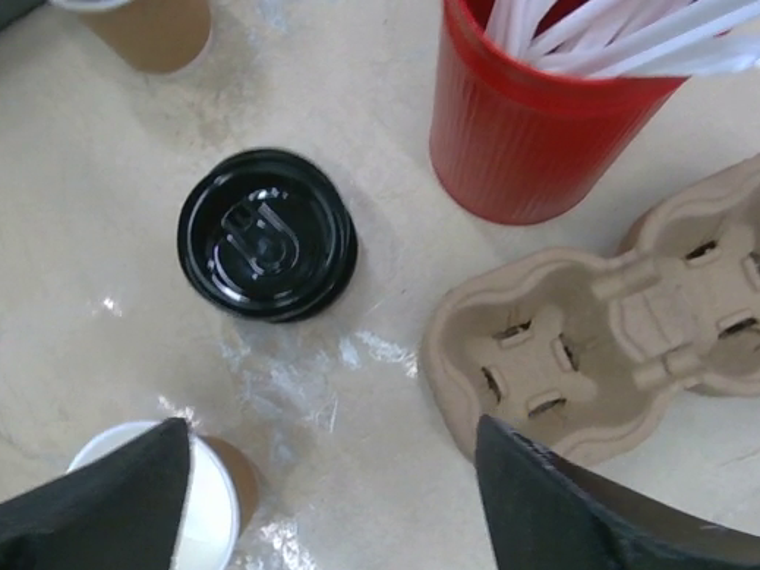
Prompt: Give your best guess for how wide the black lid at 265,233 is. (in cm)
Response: roughly 9.5 cm

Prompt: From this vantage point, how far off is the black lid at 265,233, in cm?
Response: roughly 32.0 cm

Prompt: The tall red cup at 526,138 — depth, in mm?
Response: roughly 242 mm

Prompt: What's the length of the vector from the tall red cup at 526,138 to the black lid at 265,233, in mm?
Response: roughly 145 mm

